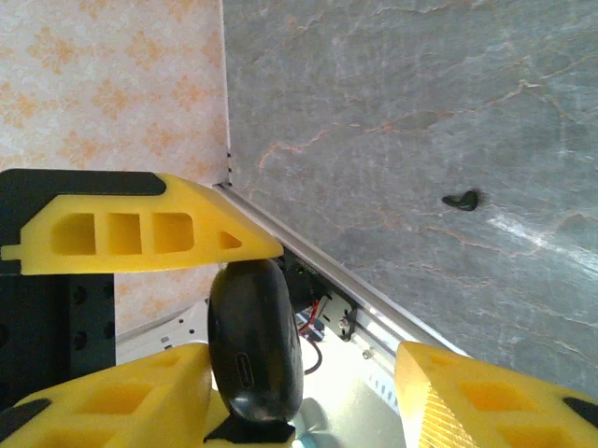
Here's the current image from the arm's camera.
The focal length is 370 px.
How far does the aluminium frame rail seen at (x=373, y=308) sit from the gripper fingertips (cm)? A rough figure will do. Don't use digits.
Thirty-six centimetres.

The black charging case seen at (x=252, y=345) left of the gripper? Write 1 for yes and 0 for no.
1

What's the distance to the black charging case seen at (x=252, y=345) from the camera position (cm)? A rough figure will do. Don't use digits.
Nine centimetres.

